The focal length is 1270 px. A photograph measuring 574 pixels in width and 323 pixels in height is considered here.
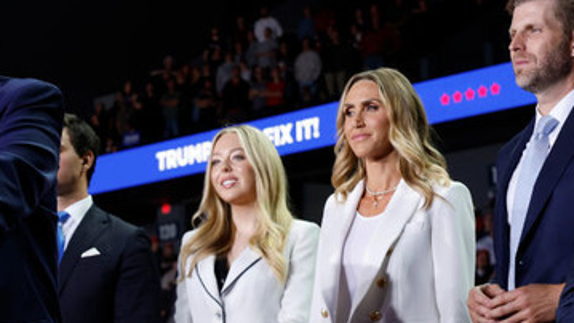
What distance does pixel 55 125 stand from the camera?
96.7 inches

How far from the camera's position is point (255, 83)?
618 inches

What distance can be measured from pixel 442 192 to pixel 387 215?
0.16 meters

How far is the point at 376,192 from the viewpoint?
356 cm

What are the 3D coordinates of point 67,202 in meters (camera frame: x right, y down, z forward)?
(-0.75, 0.14, 4.28)

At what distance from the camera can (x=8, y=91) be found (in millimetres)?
2412

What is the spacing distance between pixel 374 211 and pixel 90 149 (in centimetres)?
129

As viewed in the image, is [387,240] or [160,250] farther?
[160,250]

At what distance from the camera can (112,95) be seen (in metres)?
19.5

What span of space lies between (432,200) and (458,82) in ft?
32.3

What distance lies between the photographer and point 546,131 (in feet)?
10.4

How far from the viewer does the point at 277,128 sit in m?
14.7

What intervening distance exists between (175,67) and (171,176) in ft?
14.7

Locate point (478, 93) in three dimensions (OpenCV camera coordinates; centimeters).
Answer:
(191, -68, 1290)

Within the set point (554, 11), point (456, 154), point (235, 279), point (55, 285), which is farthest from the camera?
point (456, 154)

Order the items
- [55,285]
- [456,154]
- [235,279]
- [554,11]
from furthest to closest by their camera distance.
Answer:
[456,154], [235,279], [554,11], [55,285]

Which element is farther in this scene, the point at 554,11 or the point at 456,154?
the point at 456,154

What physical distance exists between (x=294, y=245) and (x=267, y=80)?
38.5ft

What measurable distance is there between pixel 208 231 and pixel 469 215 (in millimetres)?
921

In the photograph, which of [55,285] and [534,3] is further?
[534,3]

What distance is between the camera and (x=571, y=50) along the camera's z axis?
3.22 meters

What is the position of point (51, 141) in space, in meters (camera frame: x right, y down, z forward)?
(-0.45, -0.04, 2.40)

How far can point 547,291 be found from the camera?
9.44 feet
